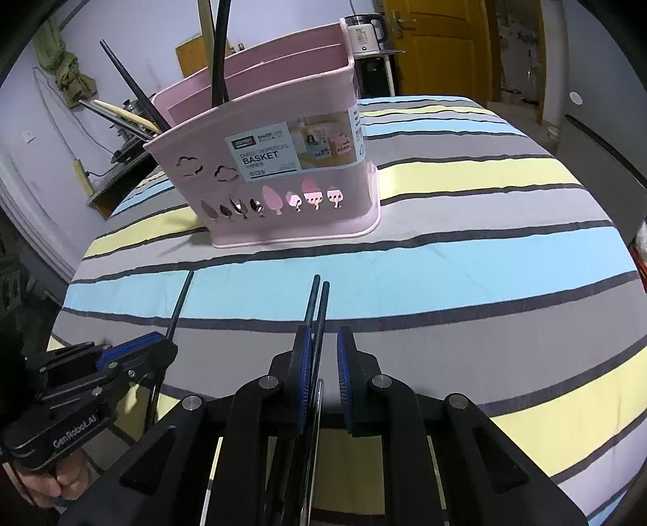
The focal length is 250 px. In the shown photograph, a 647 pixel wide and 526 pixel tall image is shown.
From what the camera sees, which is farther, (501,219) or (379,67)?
(379,67)

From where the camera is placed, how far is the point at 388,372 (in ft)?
0.362

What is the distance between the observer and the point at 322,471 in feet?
0.291

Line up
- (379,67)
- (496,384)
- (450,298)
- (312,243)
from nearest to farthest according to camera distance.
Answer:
1. (496,384)
2. (450,298)
3. (312,243)
4. (379,67)

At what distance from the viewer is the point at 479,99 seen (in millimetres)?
1244

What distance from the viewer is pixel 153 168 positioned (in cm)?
106.1

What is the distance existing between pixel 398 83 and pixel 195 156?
148.3 cm

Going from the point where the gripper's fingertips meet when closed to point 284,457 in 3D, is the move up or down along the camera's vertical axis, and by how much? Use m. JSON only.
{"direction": "down", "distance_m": 0.054}

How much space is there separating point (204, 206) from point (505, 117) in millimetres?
2898

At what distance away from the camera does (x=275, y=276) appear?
162 millimetres

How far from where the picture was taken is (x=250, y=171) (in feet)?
0.459

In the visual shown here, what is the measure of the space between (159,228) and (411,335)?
0.290 metres

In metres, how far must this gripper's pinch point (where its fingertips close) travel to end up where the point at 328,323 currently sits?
0.010

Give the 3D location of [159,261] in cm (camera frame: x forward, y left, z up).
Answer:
(21.2, 16.2, 1.0)

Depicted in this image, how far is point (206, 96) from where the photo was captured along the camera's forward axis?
0.433ft

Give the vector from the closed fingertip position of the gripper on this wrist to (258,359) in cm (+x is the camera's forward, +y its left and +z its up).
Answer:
(0.2, 3.7, -1.3)

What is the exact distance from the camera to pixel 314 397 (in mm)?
111

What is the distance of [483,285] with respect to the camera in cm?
11.9

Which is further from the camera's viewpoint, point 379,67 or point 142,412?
point 379,67

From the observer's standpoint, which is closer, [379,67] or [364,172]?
[364,172]

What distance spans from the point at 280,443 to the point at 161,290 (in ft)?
0.536

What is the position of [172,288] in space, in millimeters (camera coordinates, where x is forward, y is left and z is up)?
(183, 126, -14)

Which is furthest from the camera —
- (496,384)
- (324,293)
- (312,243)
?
(312,243)

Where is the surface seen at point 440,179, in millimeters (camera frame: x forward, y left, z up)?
(181, -99, 77)

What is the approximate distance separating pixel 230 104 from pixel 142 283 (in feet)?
0.630

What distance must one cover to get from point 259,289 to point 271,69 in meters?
0.146

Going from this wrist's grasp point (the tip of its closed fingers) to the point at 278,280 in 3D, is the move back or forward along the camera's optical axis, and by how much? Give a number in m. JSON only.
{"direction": "forward", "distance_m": 0.030}
